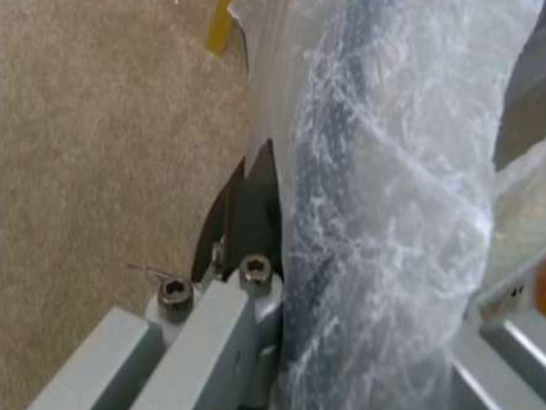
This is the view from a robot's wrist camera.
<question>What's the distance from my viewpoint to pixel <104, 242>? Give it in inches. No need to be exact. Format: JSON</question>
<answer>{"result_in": 15}</answer>
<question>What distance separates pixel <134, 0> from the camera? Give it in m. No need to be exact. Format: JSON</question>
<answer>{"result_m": 0.51}</answer>
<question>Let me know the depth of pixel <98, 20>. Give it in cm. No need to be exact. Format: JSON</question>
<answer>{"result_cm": 47}</answer>
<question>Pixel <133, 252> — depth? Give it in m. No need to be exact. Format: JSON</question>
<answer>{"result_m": 0.39}</answer>
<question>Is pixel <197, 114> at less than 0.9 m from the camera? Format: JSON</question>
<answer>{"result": true}</answer>
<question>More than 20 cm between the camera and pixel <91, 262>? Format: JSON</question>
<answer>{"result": true}</answer>
